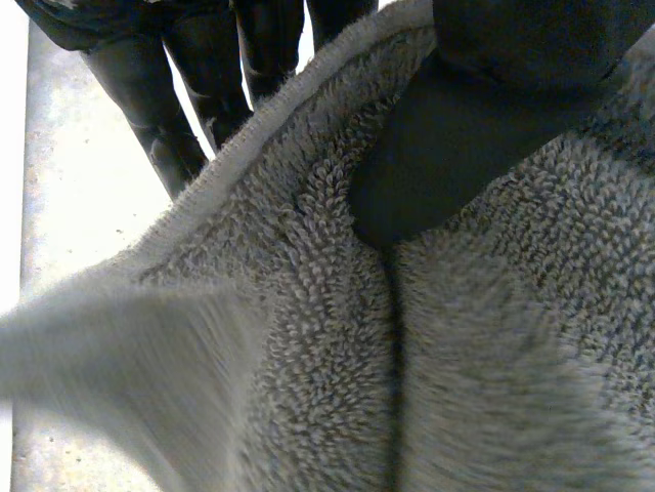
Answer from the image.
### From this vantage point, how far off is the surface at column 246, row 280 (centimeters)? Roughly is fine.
9 centimeters

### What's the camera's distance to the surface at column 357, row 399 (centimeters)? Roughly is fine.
9 centimeters

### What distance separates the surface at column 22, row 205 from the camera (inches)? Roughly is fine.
27 inches

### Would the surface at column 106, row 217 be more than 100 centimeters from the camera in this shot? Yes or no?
no

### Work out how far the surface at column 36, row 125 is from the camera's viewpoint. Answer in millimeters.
763 millimeters

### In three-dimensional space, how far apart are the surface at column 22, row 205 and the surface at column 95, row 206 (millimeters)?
127 millimeters

